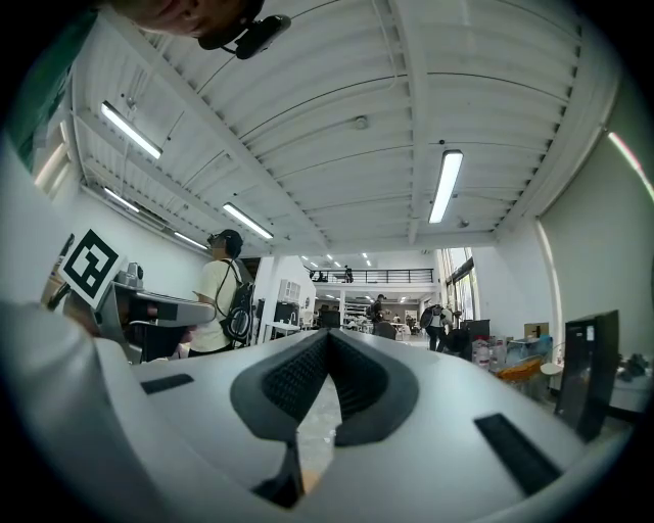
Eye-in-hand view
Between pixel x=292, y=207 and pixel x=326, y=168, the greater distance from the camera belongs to pixel x=292, y=207.
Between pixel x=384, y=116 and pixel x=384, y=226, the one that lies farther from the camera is pixel x=384, y=226.
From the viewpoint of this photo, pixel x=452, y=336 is 2.5 m away.
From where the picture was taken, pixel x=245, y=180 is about 2.1 m away.
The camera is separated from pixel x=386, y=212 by 2.6 m.
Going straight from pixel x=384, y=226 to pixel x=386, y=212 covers 0.5 m.
